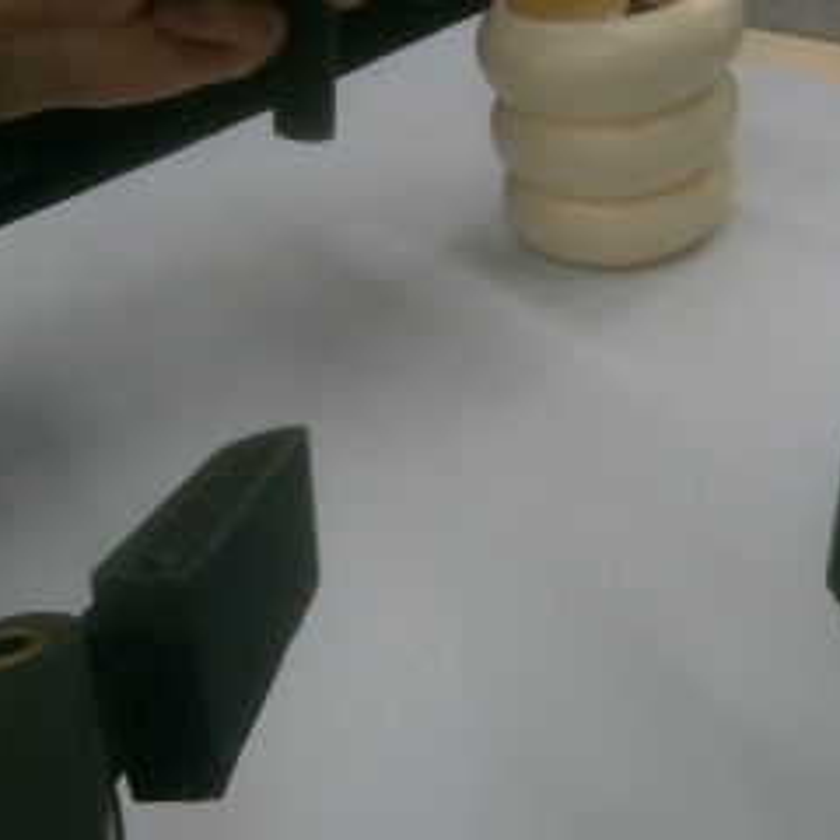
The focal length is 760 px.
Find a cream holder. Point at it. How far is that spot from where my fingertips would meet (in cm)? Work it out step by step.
Where the fingertips would meet: at (562, 464), depth ≈ 11.2 cm
Cream holder: at (610, 78), depth ≈ 26.5 cm
Forward = object depth - fingertip depth = 26.5 - 11.2 = 15.3 cm
Right of the fingertips ≈ 2.9 cm
Down from the fingertips ≈ -12.5 cm
Total distance = √(forward² + right² + down²) = √(15.3² + 2.9² + (-12.5)²) = 20.0 cm
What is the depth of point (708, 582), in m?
0.214
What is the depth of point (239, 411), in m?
0.298
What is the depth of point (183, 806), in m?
0.191
